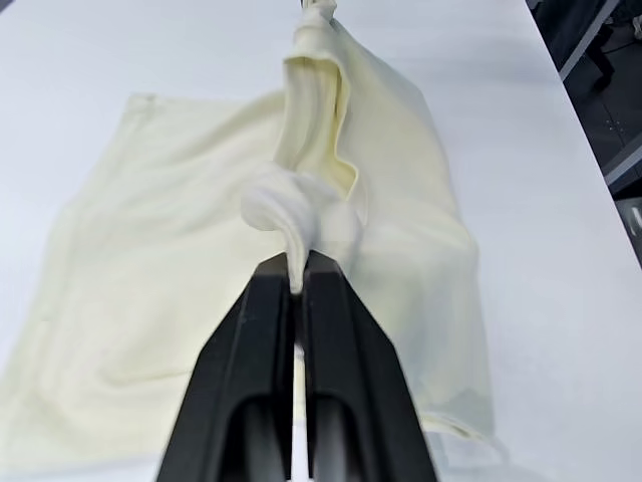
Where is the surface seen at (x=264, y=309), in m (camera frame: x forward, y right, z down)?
(0.066, -0.013, 0.012)

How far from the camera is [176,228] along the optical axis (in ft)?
0.761

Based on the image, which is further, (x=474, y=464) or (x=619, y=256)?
(x=619, y=256)

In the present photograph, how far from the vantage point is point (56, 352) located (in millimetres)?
189

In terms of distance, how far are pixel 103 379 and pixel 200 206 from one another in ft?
0.431

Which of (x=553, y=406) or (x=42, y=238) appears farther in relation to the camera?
(x=42, y=238)

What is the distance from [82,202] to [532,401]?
0.349 m

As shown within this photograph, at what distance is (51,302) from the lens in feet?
0.674

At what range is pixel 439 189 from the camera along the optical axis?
0.227 m

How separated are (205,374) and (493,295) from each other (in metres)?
0.196

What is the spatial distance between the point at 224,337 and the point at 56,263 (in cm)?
23.3

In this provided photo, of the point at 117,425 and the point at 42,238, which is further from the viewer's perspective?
the point at 42,238

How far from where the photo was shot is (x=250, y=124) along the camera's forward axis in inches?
10.90

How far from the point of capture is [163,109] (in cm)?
30.5

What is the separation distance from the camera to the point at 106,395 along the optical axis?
0.582 feet

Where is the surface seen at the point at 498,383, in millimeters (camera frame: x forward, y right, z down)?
(177, 102, 74)

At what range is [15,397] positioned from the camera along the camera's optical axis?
6.95 inches

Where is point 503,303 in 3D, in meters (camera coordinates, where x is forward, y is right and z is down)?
(0.200, 0.119, 0.032)

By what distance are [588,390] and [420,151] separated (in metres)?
0.191

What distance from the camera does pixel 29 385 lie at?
180 millimetres

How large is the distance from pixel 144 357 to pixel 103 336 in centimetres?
3.2
